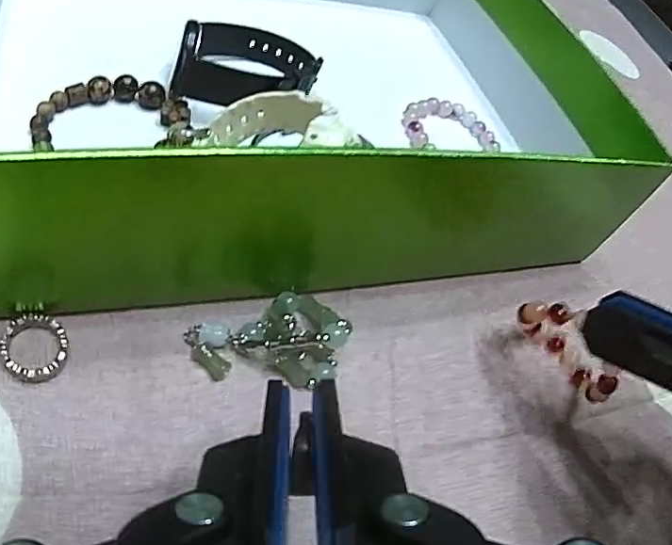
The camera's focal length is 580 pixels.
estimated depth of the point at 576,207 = 216 mm.
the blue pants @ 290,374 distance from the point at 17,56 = No blue pants in view.
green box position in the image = 288,227
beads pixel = 566,344
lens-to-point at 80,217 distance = 133 mm.
